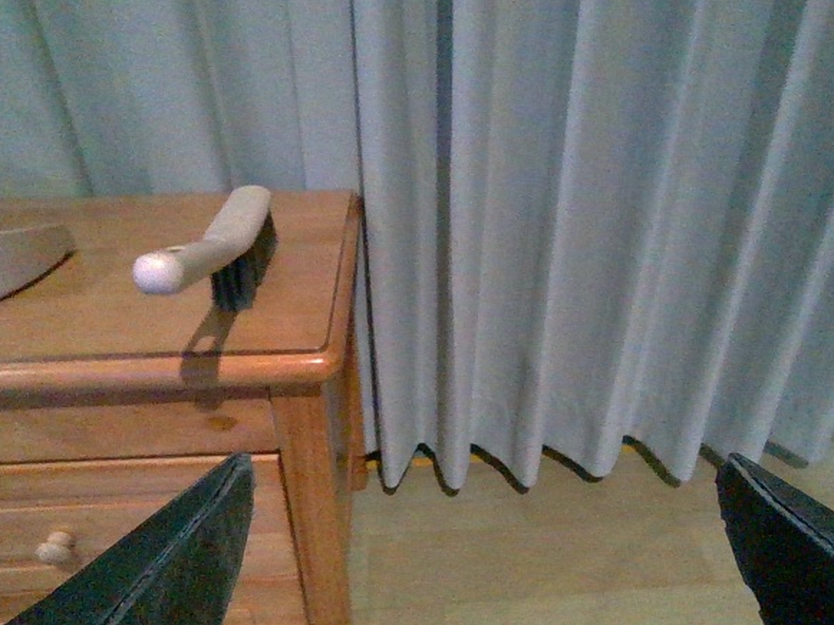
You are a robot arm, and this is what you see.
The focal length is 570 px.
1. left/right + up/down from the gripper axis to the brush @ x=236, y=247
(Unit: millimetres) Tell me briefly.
Move 153 mm to the left and 74 mm down.
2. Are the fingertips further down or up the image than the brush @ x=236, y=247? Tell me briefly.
In the image, the fingertips appear further down.
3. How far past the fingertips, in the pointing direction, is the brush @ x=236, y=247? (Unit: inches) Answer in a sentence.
Ignoring sideways offset, the brush @ x=236, y=247 is ahead of the fingertips along the approach axis by 12.4 in.
